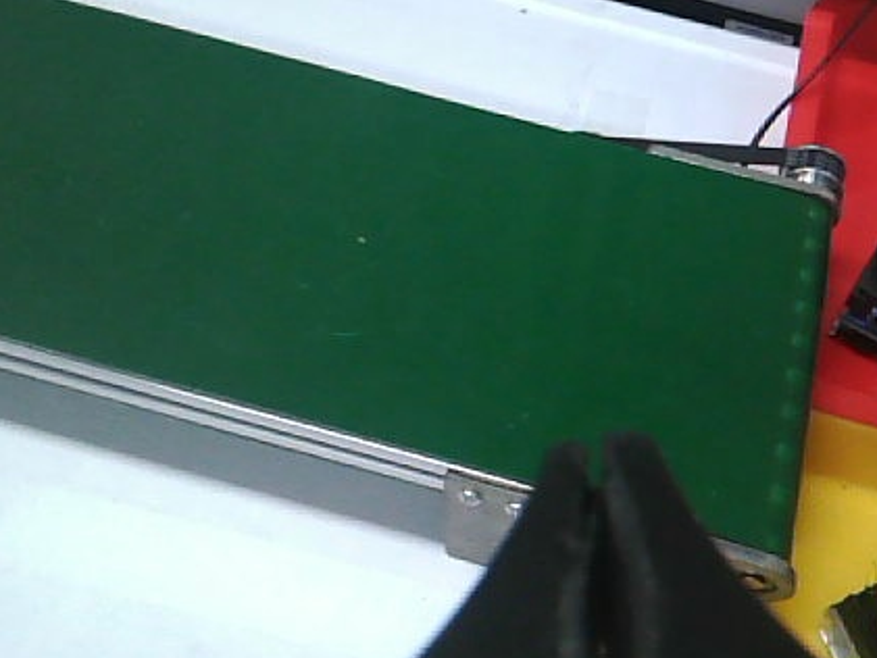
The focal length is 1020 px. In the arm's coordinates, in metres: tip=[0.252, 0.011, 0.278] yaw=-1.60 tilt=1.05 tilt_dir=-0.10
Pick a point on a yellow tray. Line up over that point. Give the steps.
Yellow tray: pixel (844, 496)
Going straight down, the gripper lands: below the picture
Gap right in the picture ≈ 0.123 m
Gap up in the picture ≈ 0.129 m
Picture right, in the arm's axes = (cos(yaw), sin(yaw)) = (cos(-1.60), sin(-1.60)) = (-0.029, -1.000)
Picture up, in the arm's axes = (-sin(yaw), cos(yaw)) = (1.000, -0.029)
Move = gap right × picture right + gap up × picture up = 0.123 × (-0.029, -1.000) + 0.129 × (1.000, -0.029) = (0.125, -0.127) m
New position = tip + move = (0.252, 0.011) + (0.125, -0.127) = (0.377, -0.116) m
Length of the move = √(0.125² + (-0.127)²) = 0.178 m
Lined up before the move (within 0.02 m)? 0.178 ≥ 0.02, so no
